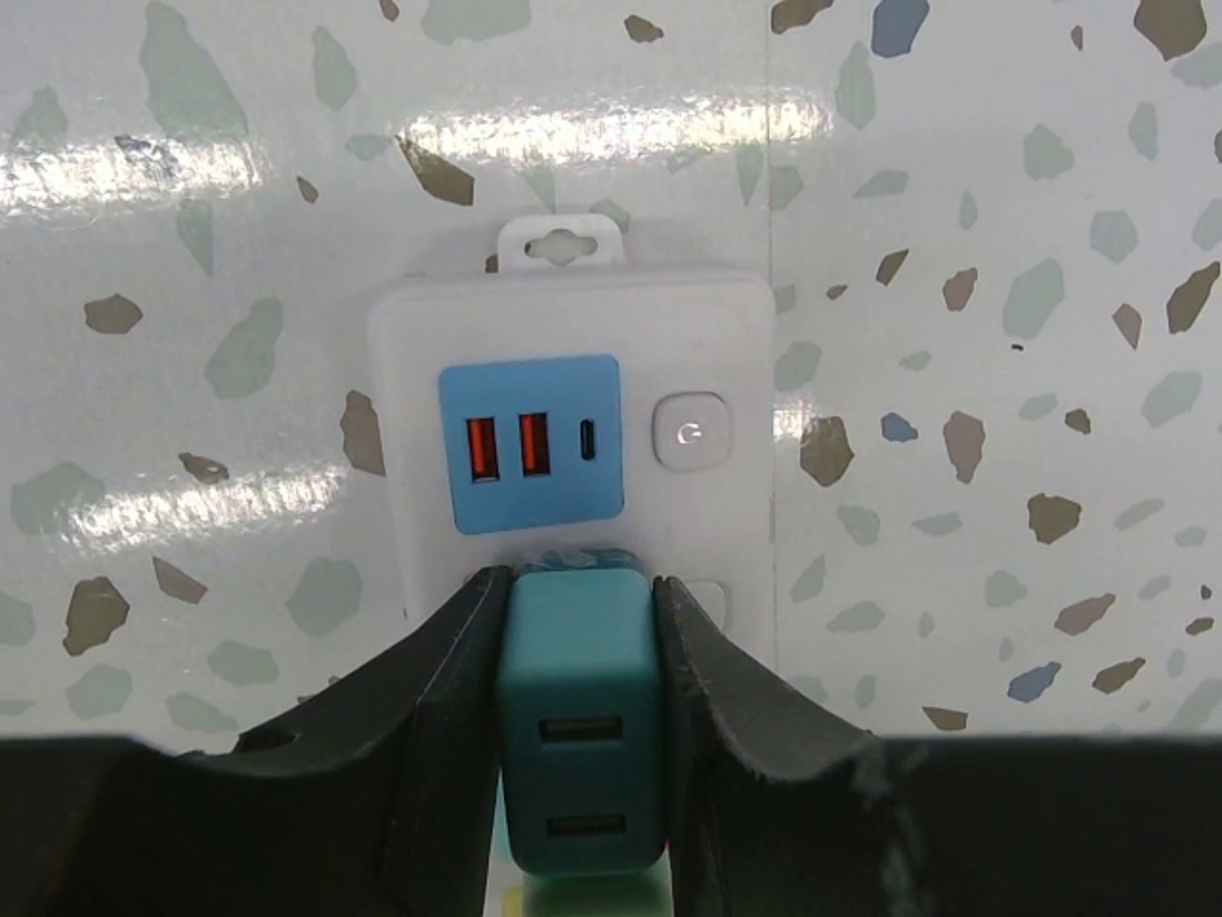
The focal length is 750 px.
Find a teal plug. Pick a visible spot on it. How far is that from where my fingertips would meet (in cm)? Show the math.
Where the fingertips would meet: pixel (582, 587), depth ≈ 14.8 cm
Teal plug: pixel (579, 679), depth ≈ 10.9 cm
Ahead = object depth − fingertip depth = 10.9 − 14.8 = -3.9 cm
Right of the fingertips ≈ 0.2 cm
Down from the fingertips ≈ 0.7 cm
Straight-line distance = √(ahead² + right² + down²) = √((-3.9)² + 0.2² + 0.7²) = 4.0 cm
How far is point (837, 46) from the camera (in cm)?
16.1
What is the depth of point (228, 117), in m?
0.14
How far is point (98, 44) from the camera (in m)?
0.13
